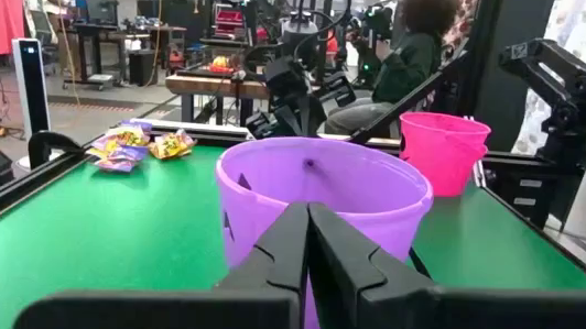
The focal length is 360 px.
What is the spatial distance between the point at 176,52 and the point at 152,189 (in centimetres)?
448.1

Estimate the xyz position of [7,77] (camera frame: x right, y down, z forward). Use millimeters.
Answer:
(-3224, -982, 3830)

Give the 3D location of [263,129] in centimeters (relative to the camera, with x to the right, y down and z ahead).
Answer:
(-5.1, -6.1, 61.3)

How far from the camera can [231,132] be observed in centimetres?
82.2

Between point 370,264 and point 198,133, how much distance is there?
77.5cm

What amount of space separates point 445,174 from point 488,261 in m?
0.177

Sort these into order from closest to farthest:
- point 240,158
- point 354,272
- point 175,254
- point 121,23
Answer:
1. point 354,272
2. point 240,158
3. point 175,254
4. point 121,23

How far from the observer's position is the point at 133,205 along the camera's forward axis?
0.493 metres

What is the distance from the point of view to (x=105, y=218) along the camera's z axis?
452 mm

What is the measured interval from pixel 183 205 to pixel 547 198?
78.7cm

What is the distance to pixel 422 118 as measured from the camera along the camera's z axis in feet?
2.183

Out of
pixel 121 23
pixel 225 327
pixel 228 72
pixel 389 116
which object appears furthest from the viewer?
pixel 121 23

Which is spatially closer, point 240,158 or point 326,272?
point 326,272

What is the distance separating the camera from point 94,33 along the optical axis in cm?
423.4

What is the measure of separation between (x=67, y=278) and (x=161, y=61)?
15.824 ft

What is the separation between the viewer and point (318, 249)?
0.087m

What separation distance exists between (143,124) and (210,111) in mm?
1284

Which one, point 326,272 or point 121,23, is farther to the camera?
point 121,23

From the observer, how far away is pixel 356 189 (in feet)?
1.228

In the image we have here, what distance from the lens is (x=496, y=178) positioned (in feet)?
2.612

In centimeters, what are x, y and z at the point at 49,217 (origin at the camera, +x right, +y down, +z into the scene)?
(-31.3, 6.8, 44.2)

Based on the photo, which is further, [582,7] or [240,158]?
[582,7]

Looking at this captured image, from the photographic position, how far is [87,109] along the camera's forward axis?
373.5cm
